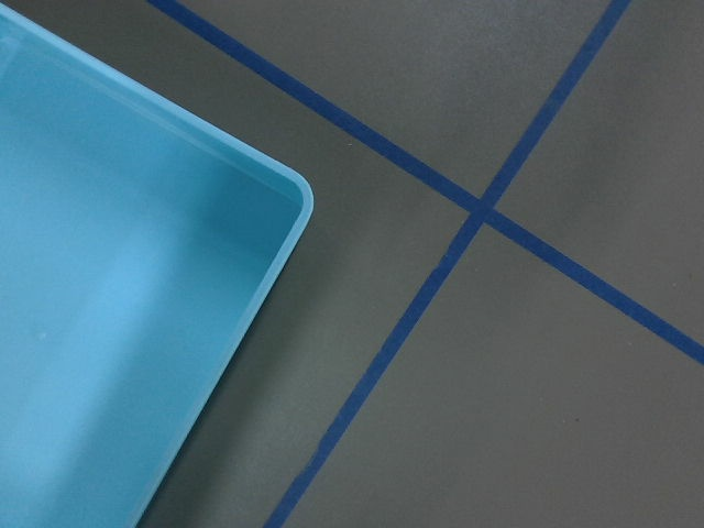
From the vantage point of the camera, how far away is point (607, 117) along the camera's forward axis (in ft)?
1.053

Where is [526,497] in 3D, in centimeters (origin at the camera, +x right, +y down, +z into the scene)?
(11.3, 15.3, 33.0)

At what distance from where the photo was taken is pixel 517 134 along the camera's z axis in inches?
12.65

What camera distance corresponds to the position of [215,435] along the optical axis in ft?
1.071

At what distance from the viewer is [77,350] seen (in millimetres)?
321

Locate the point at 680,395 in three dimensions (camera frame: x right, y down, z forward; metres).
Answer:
(0.213, 0.086, 0.328)

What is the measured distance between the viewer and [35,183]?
0.318 metres

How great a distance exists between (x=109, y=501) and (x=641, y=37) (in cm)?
44.9

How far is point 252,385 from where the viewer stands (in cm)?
32.6

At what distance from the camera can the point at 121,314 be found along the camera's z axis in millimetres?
321

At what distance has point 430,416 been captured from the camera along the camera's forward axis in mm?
328

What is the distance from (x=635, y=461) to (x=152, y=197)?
354 millimetres

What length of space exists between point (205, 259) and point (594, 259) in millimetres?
248

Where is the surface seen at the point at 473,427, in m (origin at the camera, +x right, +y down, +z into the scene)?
(0.078, 0.107, 0.328)

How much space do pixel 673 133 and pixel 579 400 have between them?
181 mm

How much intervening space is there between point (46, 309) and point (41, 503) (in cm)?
12.5

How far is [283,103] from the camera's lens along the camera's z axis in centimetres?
32.0
